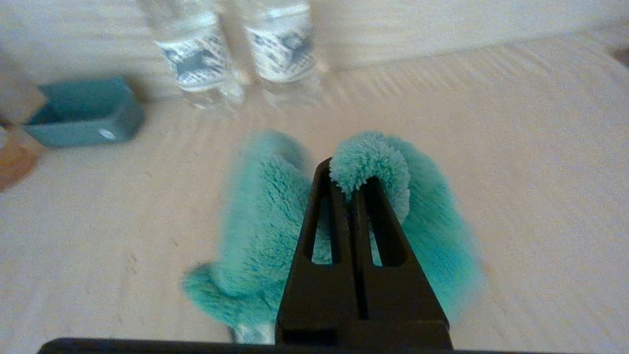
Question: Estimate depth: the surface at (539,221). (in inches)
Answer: The scene depth at the surface at (539,221) is 10.8 inches.

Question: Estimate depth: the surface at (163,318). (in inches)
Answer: The scene depth at the surface at (163,318) is 10.4 inches.

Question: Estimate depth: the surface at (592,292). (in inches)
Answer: The scene depth at the surface at (592,292) is 9.1 inches.

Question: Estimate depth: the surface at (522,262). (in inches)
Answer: The scene depth at the surface at (522,262) is 10.0 inches.

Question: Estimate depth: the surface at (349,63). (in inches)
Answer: The scene depth at the surface at (349,63) is 18.8 inches.

